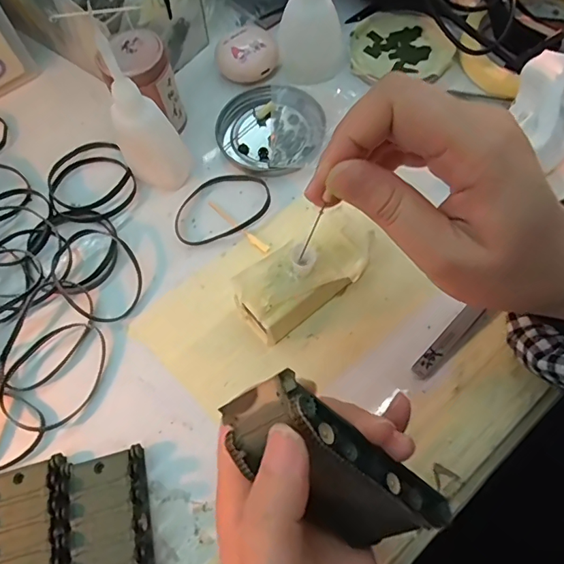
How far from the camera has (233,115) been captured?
36.2 cm

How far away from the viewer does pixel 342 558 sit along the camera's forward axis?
0.202 metres

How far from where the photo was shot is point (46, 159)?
36.0 centimetres

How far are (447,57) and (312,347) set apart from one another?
247mm

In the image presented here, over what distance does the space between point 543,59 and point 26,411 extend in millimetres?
398

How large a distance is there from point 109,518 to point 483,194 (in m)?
0.231

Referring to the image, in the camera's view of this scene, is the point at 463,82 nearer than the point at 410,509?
No

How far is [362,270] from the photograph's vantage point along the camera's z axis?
0.262 meters

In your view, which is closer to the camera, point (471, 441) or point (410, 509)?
point (410, 509)

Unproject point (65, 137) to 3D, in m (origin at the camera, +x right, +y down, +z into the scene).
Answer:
(-0.169, -0.113, 0.367)

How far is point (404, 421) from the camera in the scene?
21.1 centimetres

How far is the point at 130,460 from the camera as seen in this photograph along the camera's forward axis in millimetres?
253

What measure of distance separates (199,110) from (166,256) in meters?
0.128

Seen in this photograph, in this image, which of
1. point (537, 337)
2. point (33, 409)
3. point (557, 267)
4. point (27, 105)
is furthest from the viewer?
point (27, 105)

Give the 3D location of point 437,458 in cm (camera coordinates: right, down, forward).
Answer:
(8.3, 9.5, 25.2)

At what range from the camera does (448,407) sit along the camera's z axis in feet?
0.863

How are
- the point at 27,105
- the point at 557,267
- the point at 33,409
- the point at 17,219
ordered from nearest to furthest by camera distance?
the point at 557,267 < the point at 33,409 < the point at 17,219 < the point at 27,105

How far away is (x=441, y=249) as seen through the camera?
18.0cm

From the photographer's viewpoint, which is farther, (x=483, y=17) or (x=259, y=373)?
(x=483, y=17)

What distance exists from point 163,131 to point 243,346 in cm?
14.8

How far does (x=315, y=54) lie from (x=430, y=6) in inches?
3.71

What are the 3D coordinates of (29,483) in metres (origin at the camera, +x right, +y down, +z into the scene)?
(-0.135, 0.108, 0.252)

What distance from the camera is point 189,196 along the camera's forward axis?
0.333 m
